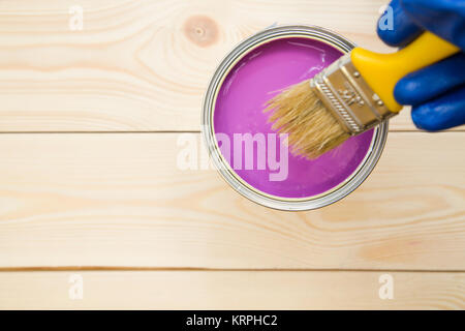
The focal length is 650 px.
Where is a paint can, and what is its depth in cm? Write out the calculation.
Pixel: (226, 163)
Opposite edges: (247, 39), (319, 207)
Size in pixels = sqrt((319 - 247)^2 + (207 - 39)^2) = 183 px
True size ≈ 13.2 cm
Distance = focal length * true size / size in pixels = 650 * 13.2 / 183 = 46.9 cm
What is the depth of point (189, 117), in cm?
52.0
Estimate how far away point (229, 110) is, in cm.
48.0
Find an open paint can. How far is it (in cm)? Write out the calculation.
Pixel: (257, 138)
Opposite edges: (251, 36), (309, 208)
Size in pixels = sqrt((309 - 251)^2 + (208 - 36)^2) = 182 px
True size ≈ 13.3 cm
Distance = focal length * true size / size in pixels = 650 * 13.3 / 182 = 47.5 cm
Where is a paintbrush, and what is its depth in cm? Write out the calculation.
Pixel: (349, 96)
Opposite edges: (279, 131), (448, 42)
Size in pixels = sqrt((448 - 279)^2 + (131 - 42)^2) = 191 px
True size ≈ 12.6 cm
Distance = focal length * true size / size in pixels = 650 * 12.6 / 191 = 42.9 cm
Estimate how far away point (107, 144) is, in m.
0.53
